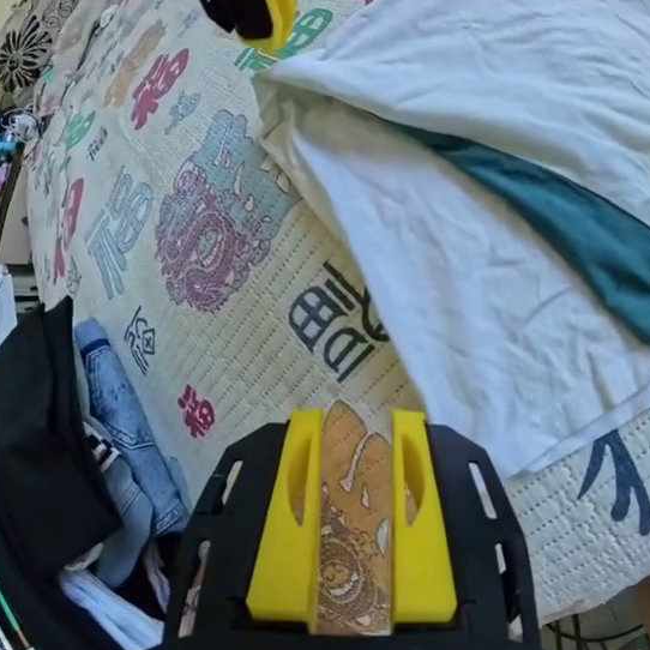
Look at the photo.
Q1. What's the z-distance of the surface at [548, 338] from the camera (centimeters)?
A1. 15.3 cm

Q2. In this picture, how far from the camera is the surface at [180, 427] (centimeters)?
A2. 30.4 cm

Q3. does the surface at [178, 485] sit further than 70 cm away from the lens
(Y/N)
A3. N

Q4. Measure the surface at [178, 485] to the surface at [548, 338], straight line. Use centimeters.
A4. 35.7 cm

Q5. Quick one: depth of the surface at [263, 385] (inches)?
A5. 10.2 in

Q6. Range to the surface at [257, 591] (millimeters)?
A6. 54 mm

